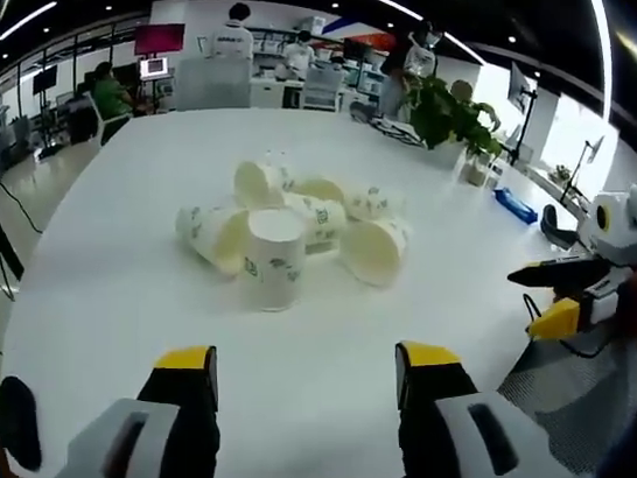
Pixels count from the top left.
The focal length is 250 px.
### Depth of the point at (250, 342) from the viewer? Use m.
0.21 meters.

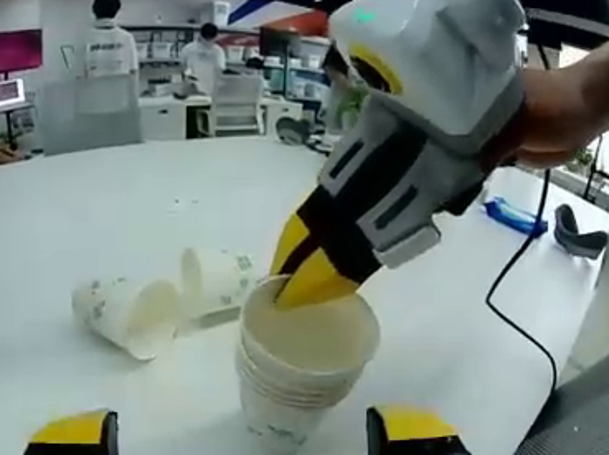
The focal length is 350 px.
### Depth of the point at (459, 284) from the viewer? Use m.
0.47 meters.

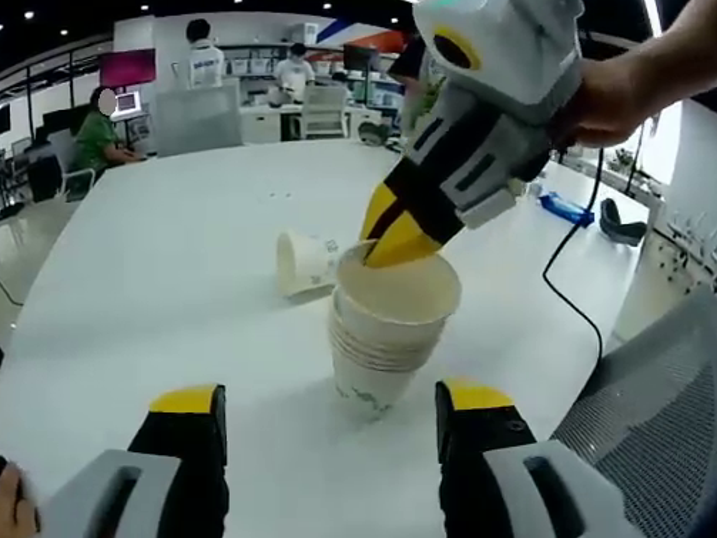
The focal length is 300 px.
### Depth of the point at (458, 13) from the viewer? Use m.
0.08 meters.

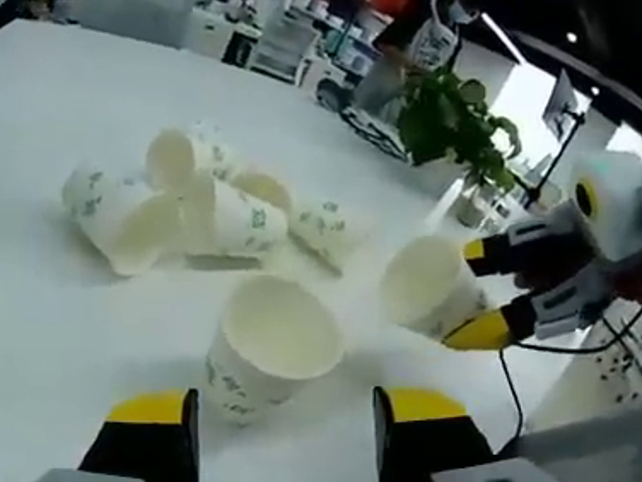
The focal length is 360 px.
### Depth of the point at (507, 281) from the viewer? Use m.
0.71 meters.

